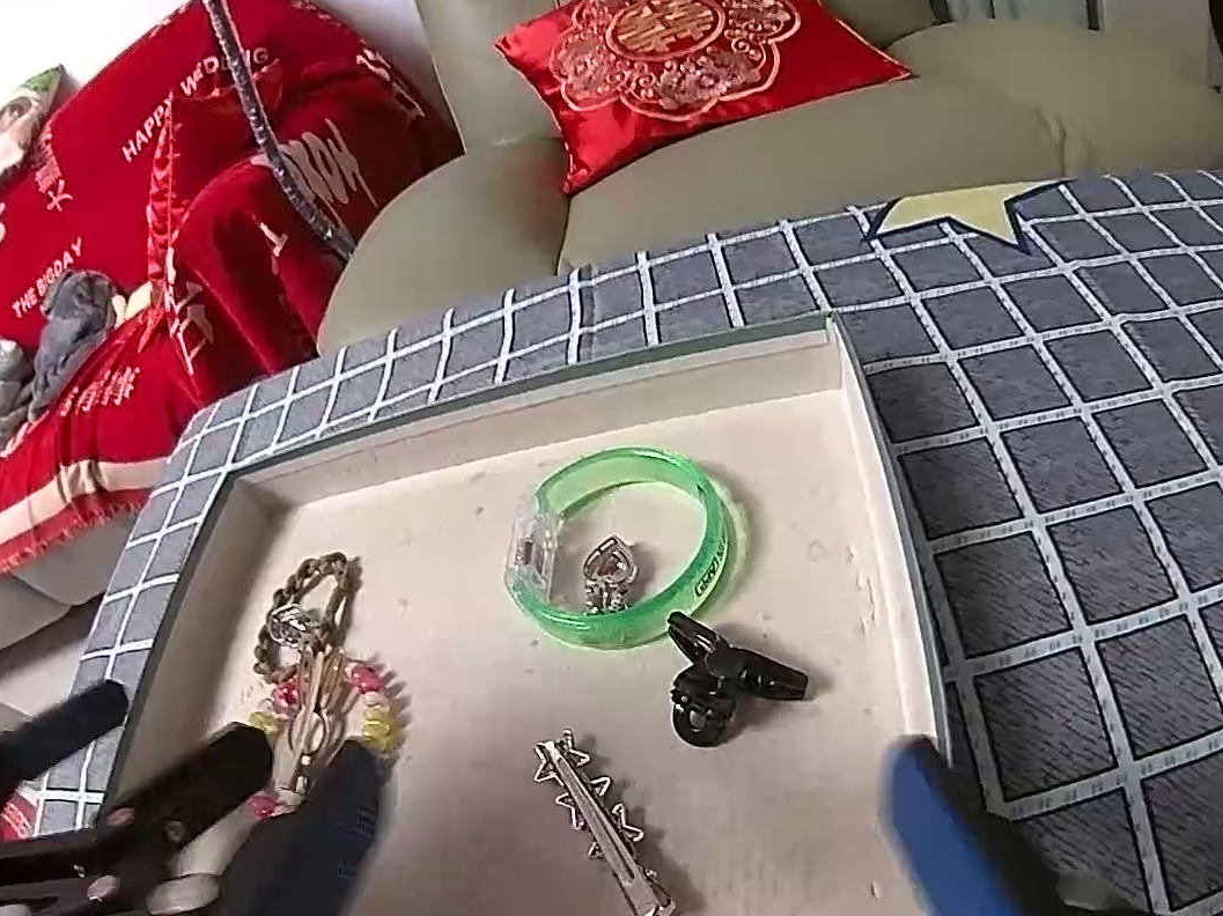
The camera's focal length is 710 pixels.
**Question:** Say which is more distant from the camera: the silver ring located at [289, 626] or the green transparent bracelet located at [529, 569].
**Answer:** silver ring

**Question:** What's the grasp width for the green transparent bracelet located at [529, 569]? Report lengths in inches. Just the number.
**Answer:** 2.9

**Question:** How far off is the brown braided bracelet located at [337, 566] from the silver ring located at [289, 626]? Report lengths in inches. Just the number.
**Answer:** 1.3

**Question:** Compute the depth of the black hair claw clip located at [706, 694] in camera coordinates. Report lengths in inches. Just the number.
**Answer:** 7.5

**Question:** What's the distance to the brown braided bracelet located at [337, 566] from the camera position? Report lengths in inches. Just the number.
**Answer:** 11.0

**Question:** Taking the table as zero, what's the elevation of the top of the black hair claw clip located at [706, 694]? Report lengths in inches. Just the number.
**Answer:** 0.8

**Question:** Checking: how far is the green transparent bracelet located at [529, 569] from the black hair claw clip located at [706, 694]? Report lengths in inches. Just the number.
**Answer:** 3.0

